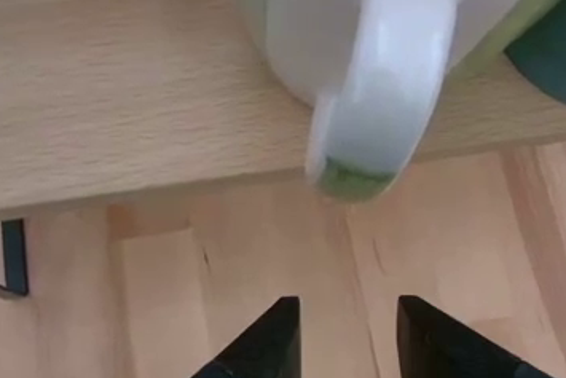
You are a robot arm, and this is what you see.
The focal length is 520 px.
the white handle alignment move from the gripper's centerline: Right 0.0 centimetres / up 4.3 centimetres.
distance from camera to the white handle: 8.4 centimetres.
